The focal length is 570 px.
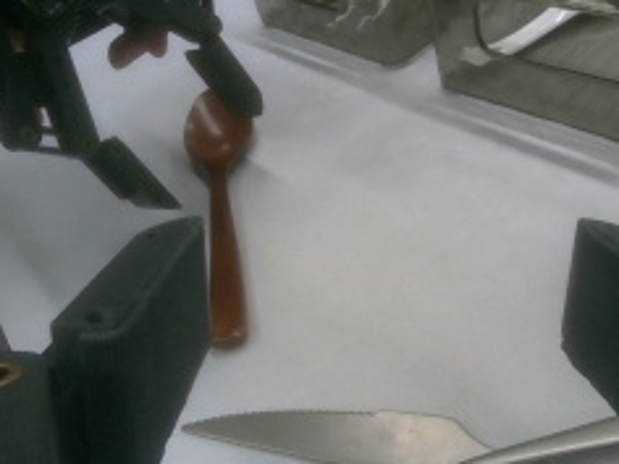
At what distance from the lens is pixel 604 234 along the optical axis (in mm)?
89

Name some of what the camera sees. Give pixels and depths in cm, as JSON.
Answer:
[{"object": "knife", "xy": [331, 439], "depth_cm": 18.7}]

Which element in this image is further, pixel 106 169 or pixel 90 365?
pixel 106 169

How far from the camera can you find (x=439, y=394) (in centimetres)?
19.0

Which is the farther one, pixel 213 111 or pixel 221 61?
pixel 213 111

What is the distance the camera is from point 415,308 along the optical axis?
8.54 inches

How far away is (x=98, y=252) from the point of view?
29.4 cm

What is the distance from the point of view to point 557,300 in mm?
202

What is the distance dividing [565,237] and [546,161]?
4.7 cm

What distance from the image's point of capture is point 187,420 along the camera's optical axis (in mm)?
211

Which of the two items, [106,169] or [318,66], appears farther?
[318,66]

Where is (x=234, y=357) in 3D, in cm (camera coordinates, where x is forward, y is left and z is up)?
(22.5, 2.9, -4.9)

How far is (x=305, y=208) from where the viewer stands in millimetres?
274

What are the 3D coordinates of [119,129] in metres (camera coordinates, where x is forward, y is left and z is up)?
(0.377, 0.124, 0.067)

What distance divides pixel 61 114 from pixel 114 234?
89 millimetres

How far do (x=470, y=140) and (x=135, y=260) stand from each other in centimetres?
22.2

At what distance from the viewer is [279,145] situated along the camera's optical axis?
1.034 feet

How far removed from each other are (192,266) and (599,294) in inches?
2.54
